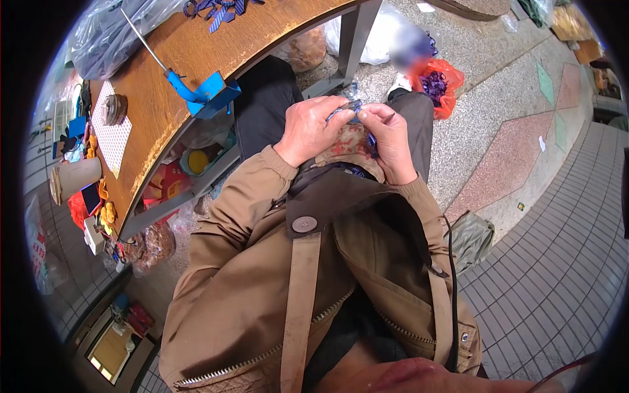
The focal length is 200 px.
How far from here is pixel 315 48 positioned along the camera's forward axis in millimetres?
727

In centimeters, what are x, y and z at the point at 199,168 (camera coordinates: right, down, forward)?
(-59.6, -11.8, 75.2)

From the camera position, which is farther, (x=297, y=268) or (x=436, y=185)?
(x=436, y=185)

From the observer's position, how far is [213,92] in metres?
0.205

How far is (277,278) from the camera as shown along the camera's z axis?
0.535ft

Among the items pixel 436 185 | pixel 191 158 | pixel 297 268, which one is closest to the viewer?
pixel 297 268

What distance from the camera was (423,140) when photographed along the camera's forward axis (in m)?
0.438

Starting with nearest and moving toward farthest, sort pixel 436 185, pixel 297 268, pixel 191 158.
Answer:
pixel 297 268, pixel 191 158, pixel 436 185

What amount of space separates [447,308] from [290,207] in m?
0.205

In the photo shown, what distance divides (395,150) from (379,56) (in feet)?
2.241

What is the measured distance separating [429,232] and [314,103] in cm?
29.2

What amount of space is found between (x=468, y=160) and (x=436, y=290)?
1037 mm

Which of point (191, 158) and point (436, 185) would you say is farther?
point (436, 185)

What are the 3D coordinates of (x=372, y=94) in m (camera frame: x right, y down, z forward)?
(0.190, -0.476, 0.857)

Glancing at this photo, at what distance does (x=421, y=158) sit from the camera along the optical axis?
0.440 meters

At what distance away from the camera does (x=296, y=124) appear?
27.6cm

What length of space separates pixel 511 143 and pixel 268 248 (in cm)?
141.8

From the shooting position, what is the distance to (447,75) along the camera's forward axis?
75.0 centimetres

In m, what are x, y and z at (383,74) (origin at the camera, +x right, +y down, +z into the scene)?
(0.245, -0.577, 0.816)

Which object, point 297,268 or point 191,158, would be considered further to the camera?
point 191,158

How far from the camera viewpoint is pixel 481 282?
0.951m

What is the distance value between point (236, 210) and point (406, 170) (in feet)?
0.892

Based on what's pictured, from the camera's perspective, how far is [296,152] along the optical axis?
0.943 ft
